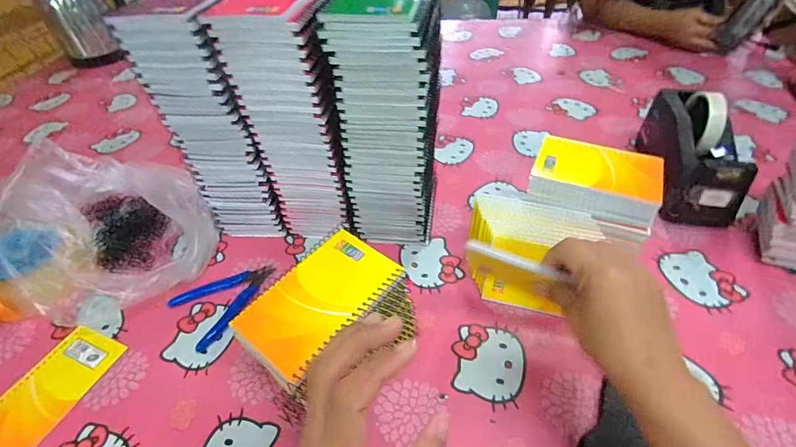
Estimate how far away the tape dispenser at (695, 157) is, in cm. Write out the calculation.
Edge pixels: (695, 90), (695, 225)
Actual size parallel to the image plane ~ 18.9 cm
Size in pixels = 225 - 90 = 135 px
Focal length ~ 380 px
Depth = focal length * actual size / size in pixels = 380 * 18.9 / 135 = 53.2 cm
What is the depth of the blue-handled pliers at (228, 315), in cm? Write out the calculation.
Edge pixels: (273, 267), (197, 352)
Actual size parallel to the image plane ~ 13.9 cm
Size in pixels = sqrt((273 - 197)**2 + (352 - 267)**2) = 114 px
Depth = focal length * actual size / size in pixels = 380 * 13.9 / 114 = 46.3 cm
